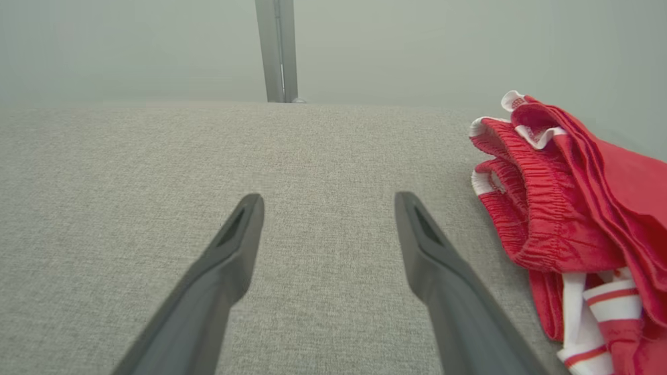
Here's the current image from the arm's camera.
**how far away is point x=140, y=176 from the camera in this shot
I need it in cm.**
28.1 cm.

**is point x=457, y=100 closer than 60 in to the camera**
Yes.

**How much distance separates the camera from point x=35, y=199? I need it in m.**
0.257 m.

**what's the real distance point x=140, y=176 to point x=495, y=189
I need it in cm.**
29.2 cm.

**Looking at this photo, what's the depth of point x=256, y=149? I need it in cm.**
32.0 cm.

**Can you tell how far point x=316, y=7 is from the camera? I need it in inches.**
25.0 in.

